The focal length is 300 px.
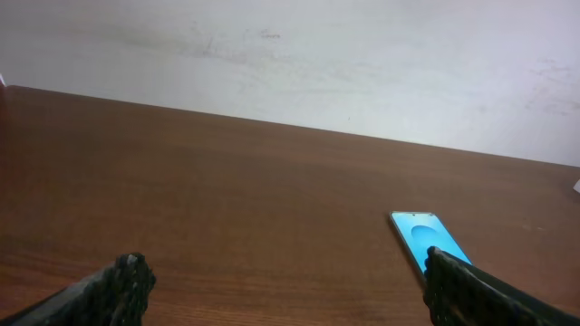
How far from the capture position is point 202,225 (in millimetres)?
337

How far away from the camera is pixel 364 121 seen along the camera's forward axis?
0.62m

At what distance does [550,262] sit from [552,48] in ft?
1.33

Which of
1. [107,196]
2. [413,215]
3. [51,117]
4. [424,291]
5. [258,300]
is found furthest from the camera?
[51,117]

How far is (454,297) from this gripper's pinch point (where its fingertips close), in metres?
0.05

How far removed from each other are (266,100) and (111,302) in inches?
21.43

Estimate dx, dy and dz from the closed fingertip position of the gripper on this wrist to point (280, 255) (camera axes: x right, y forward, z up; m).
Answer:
(-0.010, 0.221, -0.066)

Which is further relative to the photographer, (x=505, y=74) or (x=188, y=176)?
(x=505, y=74)

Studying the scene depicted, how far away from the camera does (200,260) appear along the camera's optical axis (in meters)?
0.30

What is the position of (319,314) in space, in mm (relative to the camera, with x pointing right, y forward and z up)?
(26, 264, -137)

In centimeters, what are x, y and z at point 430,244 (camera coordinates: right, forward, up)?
(17.1, 35.6, -9.8)

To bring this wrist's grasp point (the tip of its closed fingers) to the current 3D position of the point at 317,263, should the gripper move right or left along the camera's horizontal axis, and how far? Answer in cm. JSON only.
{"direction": "right", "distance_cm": 3.0}

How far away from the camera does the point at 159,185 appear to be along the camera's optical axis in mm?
388

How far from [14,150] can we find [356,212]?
480mm

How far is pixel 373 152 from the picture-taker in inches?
22.37

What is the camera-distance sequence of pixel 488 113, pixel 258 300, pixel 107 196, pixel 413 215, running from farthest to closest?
pixel 488 113 > pixel 413 215 > pixel 107 196 > pixel 258 300

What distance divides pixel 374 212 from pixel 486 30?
1.327ft

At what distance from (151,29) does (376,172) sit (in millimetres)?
479

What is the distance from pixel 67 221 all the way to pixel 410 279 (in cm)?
37.3

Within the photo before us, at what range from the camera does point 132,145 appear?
462 mm

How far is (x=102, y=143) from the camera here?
45.1 centimetres

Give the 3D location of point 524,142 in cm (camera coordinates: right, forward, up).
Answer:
(50.8, 63.3, 4.5)

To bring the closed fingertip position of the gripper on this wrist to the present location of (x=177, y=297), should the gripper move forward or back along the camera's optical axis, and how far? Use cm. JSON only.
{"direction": "forward", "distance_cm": 16.2}

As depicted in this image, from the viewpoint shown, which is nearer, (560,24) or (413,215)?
(413,215)

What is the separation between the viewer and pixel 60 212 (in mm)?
320

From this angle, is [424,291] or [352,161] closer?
[424,291]

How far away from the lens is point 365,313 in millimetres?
271
